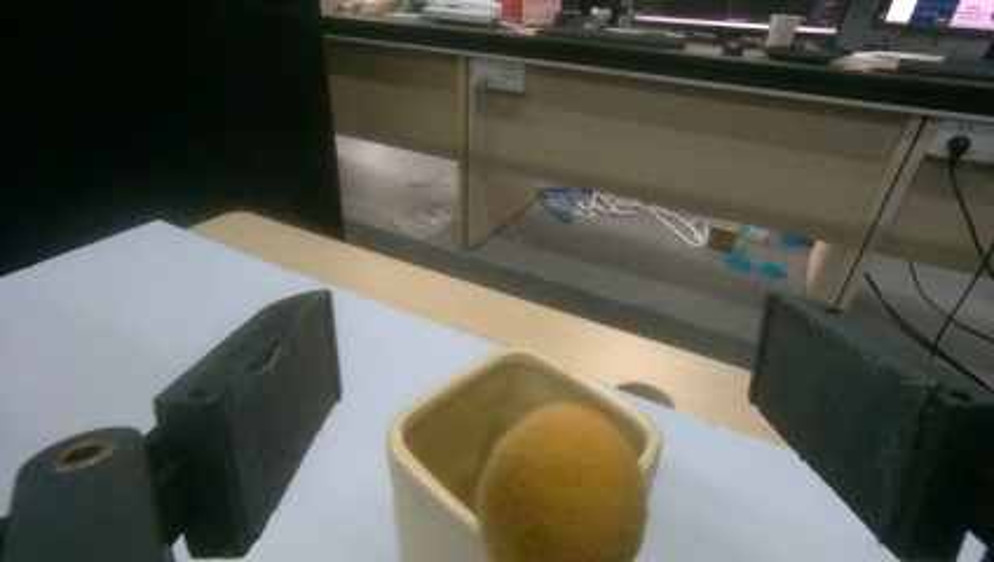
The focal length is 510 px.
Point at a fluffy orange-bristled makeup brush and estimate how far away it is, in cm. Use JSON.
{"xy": [561, 490], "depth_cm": 10.0}
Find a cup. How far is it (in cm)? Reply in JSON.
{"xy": [781, 36], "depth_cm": 134.9}
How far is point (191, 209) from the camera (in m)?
1.183
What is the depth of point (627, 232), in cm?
205.3
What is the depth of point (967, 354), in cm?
145.9
